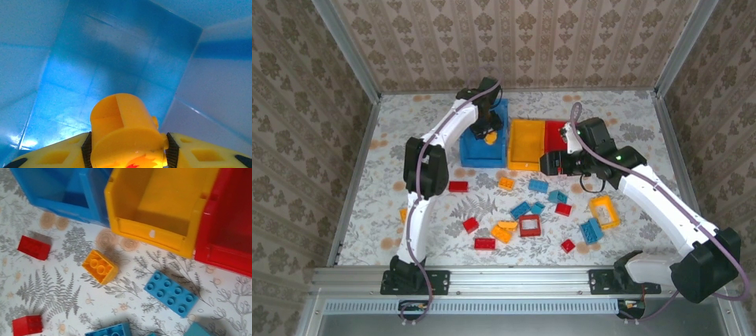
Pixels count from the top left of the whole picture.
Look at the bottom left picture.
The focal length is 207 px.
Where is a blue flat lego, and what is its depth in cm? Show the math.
Location: (171, 293)
Edges: (149, 279), (191, 308)
Apparent size = √((191 − 149)² + (308 − 279)²) = 51 px
Physical size ≈ 6.3 cm
Depth = focal length × physical size / apparent size = 207 × 6.3 / 51 = 25.6 cm
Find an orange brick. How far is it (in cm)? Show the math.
Location: (99, 265)
Edges: (87, 257), (114, 278)
Apparent size = √((114 − 87)² + (278 − 257)²) = 34 px
Physical size ≈ 5.2 cm
Depth = focal length × physical size / apparent size = 207 × 5.2 / 34 = 31.7 cm
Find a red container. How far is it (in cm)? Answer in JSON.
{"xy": [238, 256], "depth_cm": 21.5}
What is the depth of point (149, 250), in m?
0.30
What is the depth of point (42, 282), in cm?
38.8
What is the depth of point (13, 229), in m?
0.45
